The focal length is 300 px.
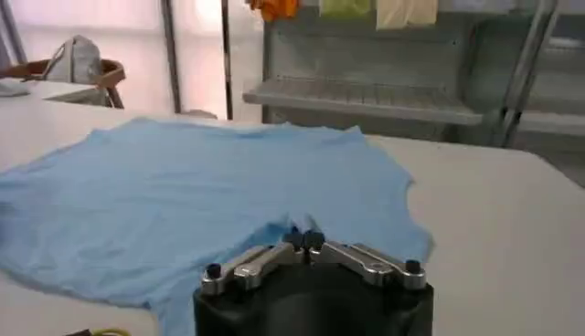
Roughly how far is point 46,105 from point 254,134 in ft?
1.910

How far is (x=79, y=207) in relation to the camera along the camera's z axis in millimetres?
370

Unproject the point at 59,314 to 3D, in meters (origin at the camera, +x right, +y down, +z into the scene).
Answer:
(-0.190, 0.113, 0.240)

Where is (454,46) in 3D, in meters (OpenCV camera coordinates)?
(0.692, -0.556, 1.308)

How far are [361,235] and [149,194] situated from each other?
0.281 meters

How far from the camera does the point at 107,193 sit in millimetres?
403

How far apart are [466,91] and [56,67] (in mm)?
2059

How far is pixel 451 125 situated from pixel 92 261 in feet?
4.851

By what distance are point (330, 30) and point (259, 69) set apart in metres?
0.502

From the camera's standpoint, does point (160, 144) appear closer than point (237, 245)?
No

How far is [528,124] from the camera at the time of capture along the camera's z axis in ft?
3.348

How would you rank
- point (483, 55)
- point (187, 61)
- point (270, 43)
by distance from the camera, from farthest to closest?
point (187, 61), point (270, 43), point (483, 55)

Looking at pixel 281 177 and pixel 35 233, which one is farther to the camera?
pixel 281 177

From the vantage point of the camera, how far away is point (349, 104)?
45.07 inches

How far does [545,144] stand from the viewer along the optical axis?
1.340 m

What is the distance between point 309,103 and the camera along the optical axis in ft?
3.860

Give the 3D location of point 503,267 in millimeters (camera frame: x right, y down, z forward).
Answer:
(213, 96, 308)

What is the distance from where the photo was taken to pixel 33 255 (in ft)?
0.969

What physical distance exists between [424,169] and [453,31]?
1082 millimetres

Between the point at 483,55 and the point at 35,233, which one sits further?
the point at 483,55

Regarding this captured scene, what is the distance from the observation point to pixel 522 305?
26.6 cm

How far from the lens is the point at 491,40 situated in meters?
1.232

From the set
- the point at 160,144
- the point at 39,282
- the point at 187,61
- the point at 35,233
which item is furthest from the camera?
the point at 187,61
